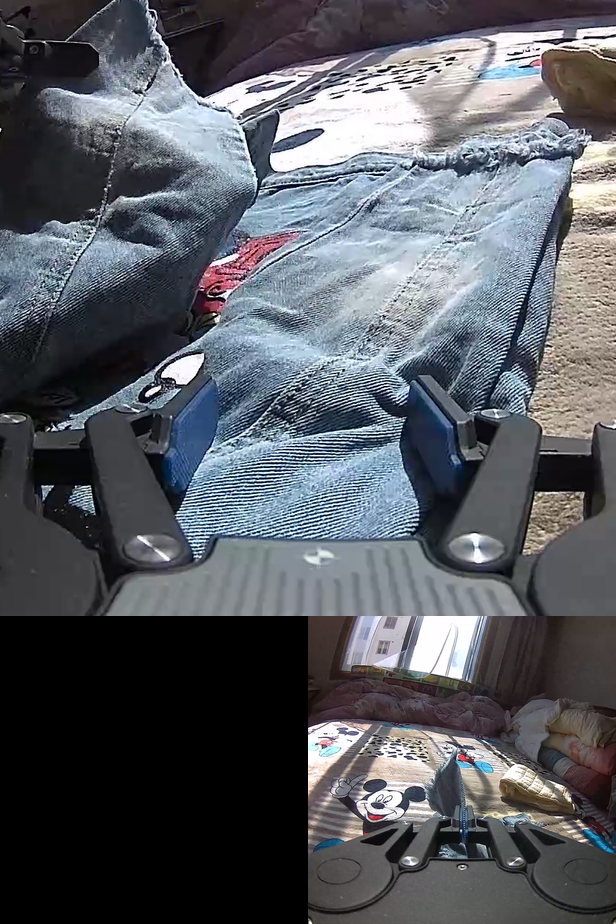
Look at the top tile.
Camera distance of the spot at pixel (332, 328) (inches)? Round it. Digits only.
7
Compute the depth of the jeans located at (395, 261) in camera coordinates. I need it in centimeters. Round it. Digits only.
22
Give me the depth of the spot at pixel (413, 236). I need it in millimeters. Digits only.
238
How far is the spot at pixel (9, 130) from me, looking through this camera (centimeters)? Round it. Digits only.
21
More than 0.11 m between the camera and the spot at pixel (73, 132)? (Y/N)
Y
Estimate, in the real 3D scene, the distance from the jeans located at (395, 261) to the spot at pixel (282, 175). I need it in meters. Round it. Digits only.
0.19
